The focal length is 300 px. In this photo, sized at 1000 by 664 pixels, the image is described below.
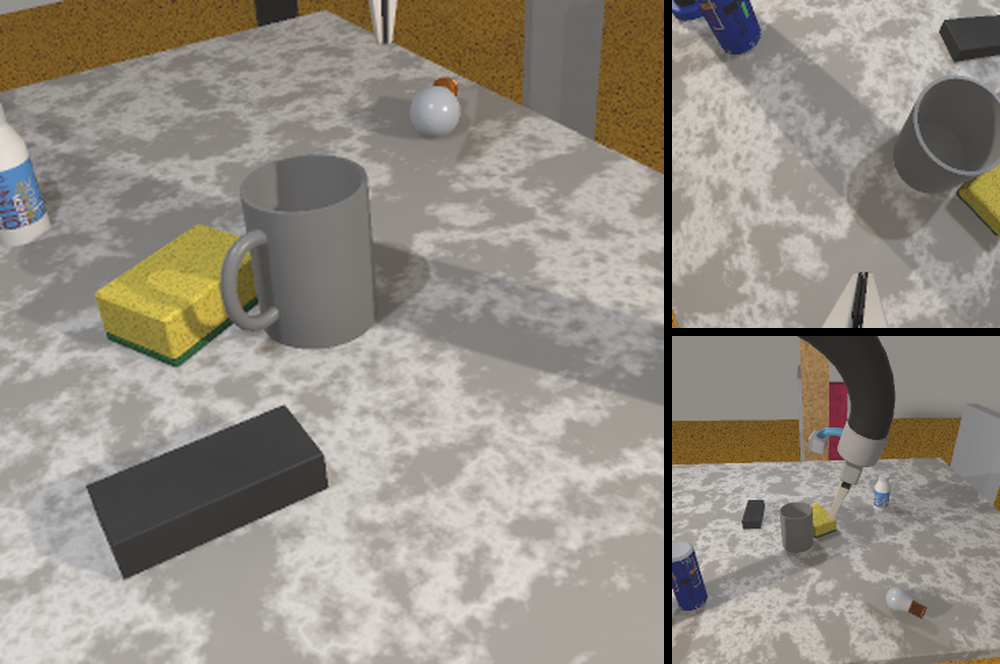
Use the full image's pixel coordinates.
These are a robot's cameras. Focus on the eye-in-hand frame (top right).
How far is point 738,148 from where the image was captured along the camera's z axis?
307mm

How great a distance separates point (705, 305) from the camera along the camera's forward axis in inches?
10.68

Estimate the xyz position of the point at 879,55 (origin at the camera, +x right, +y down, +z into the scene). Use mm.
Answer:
(47, -127, 326)

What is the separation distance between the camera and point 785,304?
27.0cm

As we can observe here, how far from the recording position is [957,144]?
294mm

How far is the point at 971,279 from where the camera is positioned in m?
0.266

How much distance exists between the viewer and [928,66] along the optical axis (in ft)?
1.054

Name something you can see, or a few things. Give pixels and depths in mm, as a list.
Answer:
- block (984, 37): 300 mm
- mug (952, 134): 297 mm

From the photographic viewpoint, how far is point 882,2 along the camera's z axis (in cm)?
34.6

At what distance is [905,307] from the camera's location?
0.264 meters
